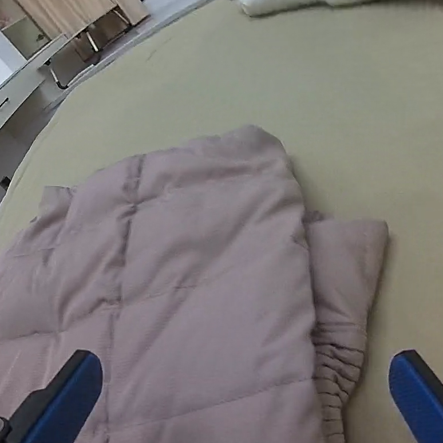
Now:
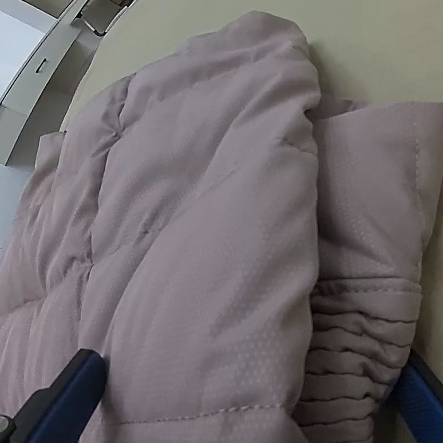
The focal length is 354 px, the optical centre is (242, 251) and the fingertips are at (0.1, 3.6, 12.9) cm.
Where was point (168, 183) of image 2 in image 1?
[195, 255]
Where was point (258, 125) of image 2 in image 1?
[272, 225]
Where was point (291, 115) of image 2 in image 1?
[295, 222]
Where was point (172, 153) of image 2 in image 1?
[200, 234]
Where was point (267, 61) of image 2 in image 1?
[269, 176]
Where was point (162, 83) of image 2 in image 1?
[180, 174]
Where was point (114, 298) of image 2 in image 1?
[153, 332]
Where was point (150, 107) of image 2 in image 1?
[168, 190]
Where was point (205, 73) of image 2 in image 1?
[217, 174]
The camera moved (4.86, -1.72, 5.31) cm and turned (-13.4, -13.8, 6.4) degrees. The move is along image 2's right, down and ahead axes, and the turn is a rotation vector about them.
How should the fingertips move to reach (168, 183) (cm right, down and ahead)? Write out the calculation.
Same point in image 1: (195, 255)
Lens distortion: small
Corrected for the turn = (195, 255) rotated by (13.4, 13.8, -6.4) degrees = (277, 171)
Shift in x = 277 - 168 = 109 px
Pixels from centre = 277 - 242 = 35 px
Depth = (focal length × move right - pixels from centre × move ahead) / shift = (354 × 4.86 - 35 × 5.31) / 109 = (1720.44 - 185.85) / 109 = 1534.59 / 109 = 14.1 cm
Right of the camera = (x - centre x) × depth / focal length = (168 - 242) × 14.1 / 354 = -2.9 cm
Down from the camera = (y - centre y) × depth / focal length = (183 - 251) × 14.1 / 354 = -2.7 cm
From the fingertips = (right, down, depth) - fingertips = (-2.9, -2.7, 14.1) - (0.1, 3.6, 12.9) = (-3.0, -6.3, 1.2) cm
Is that point where the fingertips would close? no
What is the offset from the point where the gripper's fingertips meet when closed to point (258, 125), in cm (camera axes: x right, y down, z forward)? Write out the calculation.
Same point in image 1: (272, 225)
Lens distortion: small
Corrected for the turn = (272, 225) rotated by (13.4, 13.8, -6.4) degrees = (357, 126)
Shift in x = 357 - 258 = 99 px
Pixels from centre = 357 - 242 = 115 px
Depth = (focal length × move right - pixels from centre × move ahead) / shift = (354 × 4.86 - 115 × 5.31) / 99 = (1720.44 - 610.65) / 99 = 1109.79 / 99 = 11.2 cm
Right of the camera ≈ 0.5 cm
Down from the camera ≈ -4.2 cm
From the fingertips = (right, down, depth) - fingertips = (0.5, -4.2, 11.2) - (0.1, 3.6, 12.9) = (0.4, -7.8, -1.7) cm
Is that point where the fingertips would close? no
